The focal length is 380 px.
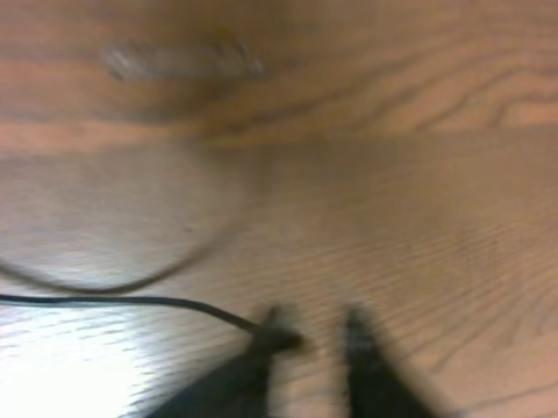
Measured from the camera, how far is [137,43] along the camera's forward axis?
19.3cm

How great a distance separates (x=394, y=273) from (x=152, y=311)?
0.505 ft

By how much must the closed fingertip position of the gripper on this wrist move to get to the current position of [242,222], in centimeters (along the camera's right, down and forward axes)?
(-2.7, -2.7, 12.3)

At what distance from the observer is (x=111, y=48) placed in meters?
0.189

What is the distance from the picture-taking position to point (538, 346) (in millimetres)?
308

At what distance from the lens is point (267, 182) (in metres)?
0.220

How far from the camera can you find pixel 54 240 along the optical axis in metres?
0.189

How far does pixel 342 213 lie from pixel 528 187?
168mm

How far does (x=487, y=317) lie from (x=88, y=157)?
0.969 feet

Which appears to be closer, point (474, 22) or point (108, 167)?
point (108, 167)

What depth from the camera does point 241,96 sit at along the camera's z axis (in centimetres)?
21.0

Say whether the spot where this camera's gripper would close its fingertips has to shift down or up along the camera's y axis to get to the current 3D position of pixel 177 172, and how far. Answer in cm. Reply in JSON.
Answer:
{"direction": "up", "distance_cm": 5.4}

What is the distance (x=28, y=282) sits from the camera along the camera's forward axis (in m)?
0.188

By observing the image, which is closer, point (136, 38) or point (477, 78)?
point (136, 38)

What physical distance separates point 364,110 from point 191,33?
110 millimetres

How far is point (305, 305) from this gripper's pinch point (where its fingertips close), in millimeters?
142

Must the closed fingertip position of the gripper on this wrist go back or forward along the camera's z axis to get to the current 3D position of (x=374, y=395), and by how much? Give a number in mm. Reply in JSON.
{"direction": "back", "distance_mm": 35}

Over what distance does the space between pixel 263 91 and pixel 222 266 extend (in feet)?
0.334

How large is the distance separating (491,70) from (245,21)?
0.183m

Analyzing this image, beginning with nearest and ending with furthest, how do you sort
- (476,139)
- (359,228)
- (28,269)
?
(28,269), (359,228), (476,139)

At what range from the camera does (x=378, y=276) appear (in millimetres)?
249

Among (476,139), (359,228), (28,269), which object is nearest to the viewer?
(28,269)

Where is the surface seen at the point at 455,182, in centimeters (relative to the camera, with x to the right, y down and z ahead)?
(12.7, -1.9, 26.3)

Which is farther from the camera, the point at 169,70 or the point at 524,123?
the point at 524,123

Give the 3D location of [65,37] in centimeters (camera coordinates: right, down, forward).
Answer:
(-10.0, -8.1, 18.3)

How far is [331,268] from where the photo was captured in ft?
0.780

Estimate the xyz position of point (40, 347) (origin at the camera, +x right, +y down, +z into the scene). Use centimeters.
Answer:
(-11.7, 6.8, 19.2)
